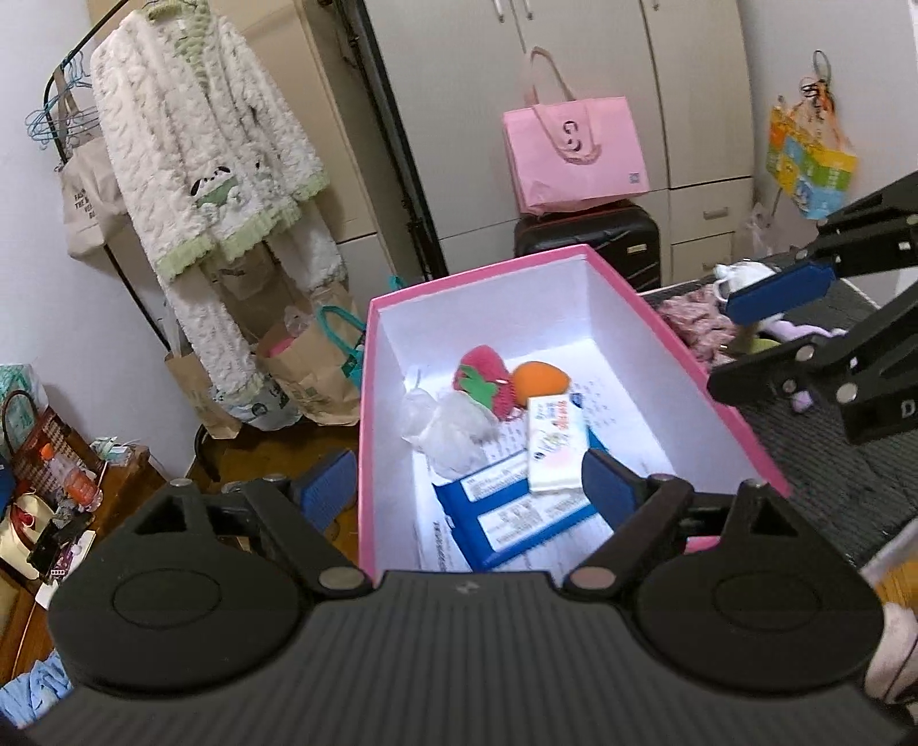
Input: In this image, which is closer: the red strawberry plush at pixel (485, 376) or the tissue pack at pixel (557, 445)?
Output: The closer one is the tissue pack.
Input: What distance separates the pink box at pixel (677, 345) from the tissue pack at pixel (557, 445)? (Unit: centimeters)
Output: Looks like 10.9 cm.
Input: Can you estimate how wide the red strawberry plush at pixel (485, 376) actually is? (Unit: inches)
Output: Around 2.2 in across.
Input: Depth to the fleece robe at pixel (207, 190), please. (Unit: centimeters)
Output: The depth is 69.8 cm.
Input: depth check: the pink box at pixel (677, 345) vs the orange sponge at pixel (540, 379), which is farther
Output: The orange sponge is farther.
